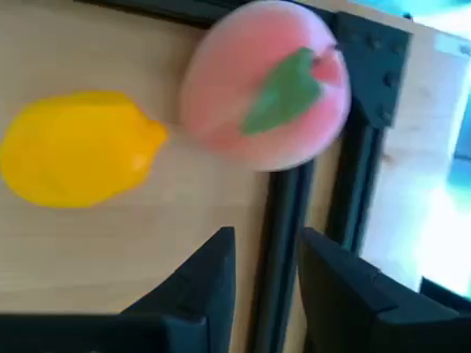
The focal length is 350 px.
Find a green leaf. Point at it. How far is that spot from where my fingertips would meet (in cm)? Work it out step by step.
Where the fingertips would meet: at (259, 250), depth ≈ 10.9 cm
Green leaf: at (293, 90), depth ≈ 12.7 cm
Forward = object depth − fingertip depth = 12.7 − 10.9 = 1.8 cm
Right of the fingertips ≈ 1.4 cm
Down from the fingertips ≈ -5.6 cm
Total distance = √(forward² + right² + down²) = √(1.8² + 1.4² + (-5.6)²) = 6.0 cm
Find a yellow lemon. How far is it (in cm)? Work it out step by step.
Pixel: (81, 145)
Edges: (73, 94), (92, 204)
Size in pixels = √((92 − 73)² + (204 − 94)²) = 112 px
True size ≈ 4.5 cm
Distance = focal length × true size ÷ size in pixels = 350 × 4.5 ÷ 112 = 14.1 cm
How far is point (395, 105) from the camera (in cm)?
21.6
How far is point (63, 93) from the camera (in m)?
0.164
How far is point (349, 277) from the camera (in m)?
0.073
